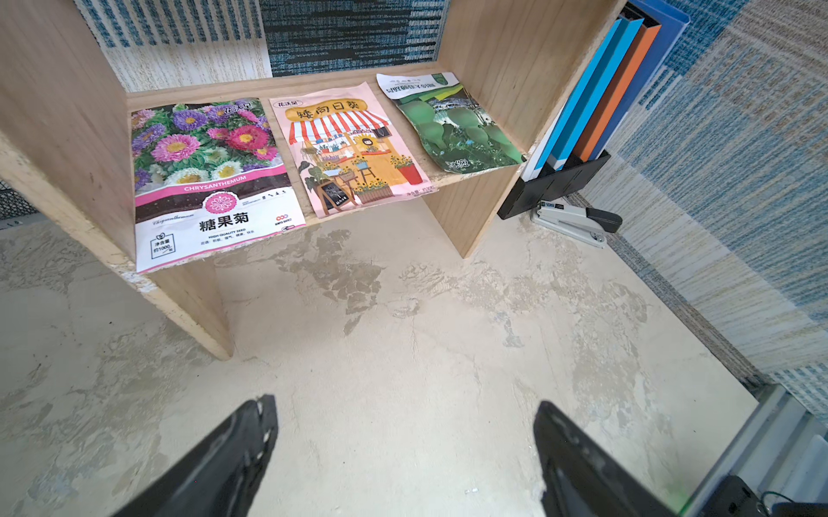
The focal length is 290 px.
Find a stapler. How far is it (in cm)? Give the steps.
Pixel: (588, 225)
Opposite edges: (538, 204), (612, 233)
Span in the image = sqrt((612 - 538)**2 + (233 - 204)**2) = 79 px
Actual span ~ 14.3 cm
Depth = focal length * actual span / span in the image = 290 * 14.3 / 79 = 52.5 cm
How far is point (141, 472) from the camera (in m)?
0.296
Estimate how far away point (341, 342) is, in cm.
39.8
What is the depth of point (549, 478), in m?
0.090
